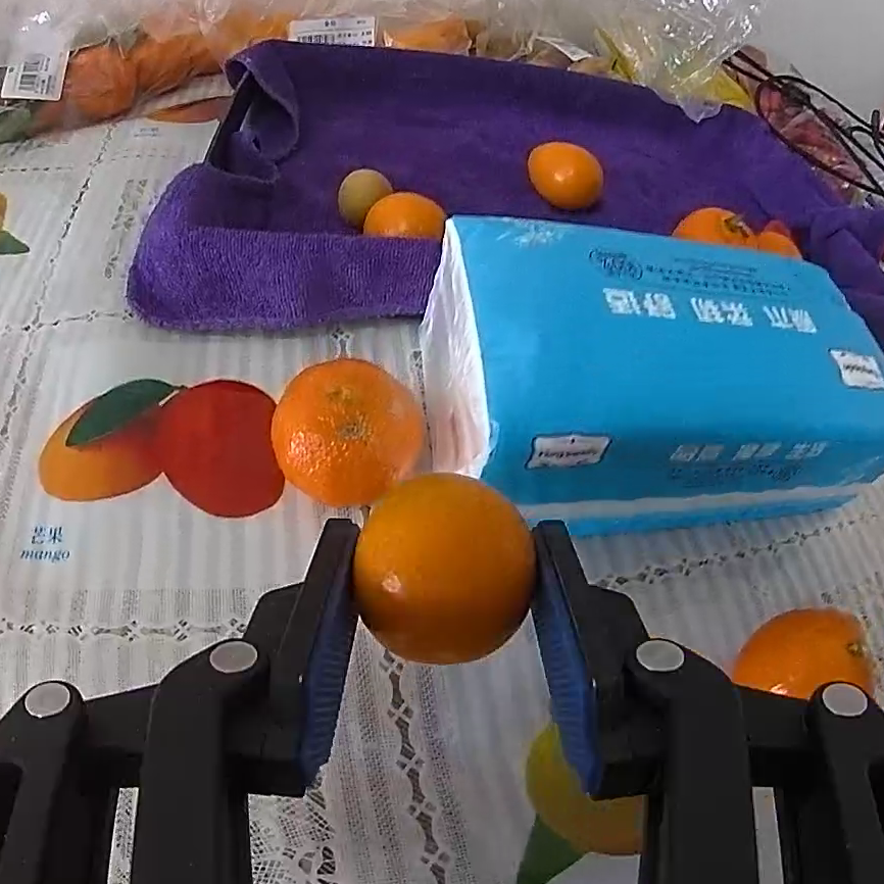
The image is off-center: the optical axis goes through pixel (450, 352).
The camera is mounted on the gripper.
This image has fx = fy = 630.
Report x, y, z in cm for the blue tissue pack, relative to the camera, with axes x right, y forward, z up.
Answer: [4.5, 14.9, -0.1]
